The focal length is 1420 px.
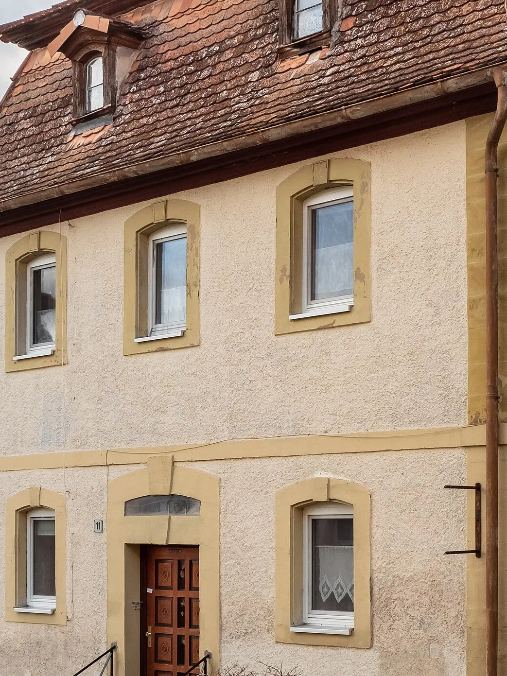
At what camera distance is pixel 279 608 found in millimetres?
13460

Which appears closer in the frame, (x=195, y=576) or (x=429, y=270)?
(x=429, y=270)

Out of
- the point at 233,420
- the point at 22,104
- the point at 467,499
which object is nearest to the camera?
the point at 467,499

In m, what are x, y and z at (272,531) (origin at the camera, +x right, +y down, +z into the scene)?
(0.19, 1.87, 13.65)

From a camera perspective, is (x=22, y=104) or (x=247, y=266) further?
(x=22, y=104)

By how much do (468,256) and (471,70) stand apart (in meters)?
1.56

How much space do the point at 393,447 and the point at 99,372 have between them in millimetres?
4323

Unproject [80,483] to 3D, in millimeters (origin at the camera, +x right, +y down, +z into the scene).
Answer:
(-1936, 1631, 15864)

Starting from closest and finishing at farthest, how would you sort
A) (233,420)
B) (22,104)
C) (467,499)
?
(467,499) → (233,420) → (22,104)

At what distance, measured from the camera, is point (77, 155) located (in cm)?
1632

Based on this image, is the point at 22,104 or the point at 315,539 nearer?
the point at 315,539

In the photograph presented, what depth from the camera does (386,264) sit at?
1276 cm

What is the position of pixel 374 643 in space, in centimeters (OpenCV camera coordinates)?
(107, 272, 1261)

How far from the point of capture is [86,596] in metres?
15.7

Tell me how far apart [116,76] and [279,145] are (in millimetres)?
3638

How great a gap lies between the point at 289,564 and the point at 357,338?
7.46 ft

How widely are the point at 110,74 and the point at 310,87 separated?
11.9 feet

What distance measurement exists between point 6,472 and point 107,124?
14.1 feet

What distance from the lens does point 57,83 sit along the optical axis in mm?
17553

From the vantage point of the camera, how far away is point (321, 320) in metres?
13.3

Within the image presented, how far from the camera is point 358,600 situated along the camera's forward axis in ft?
41.9

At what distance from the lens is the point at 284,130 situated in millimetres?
13142

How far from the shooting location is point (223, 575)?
46.4 feet
